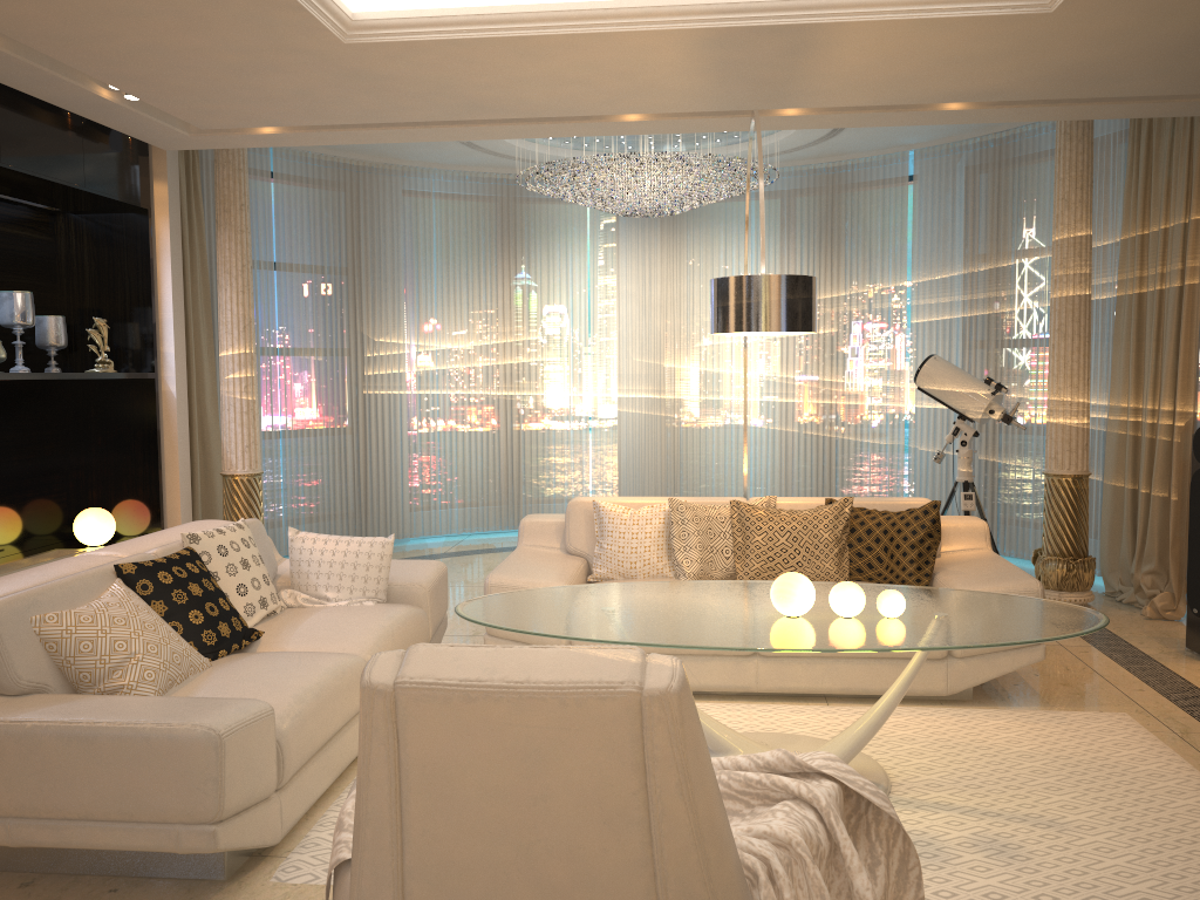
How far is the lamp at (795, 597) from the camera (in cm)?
337.1
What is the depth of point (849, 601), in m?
3.296
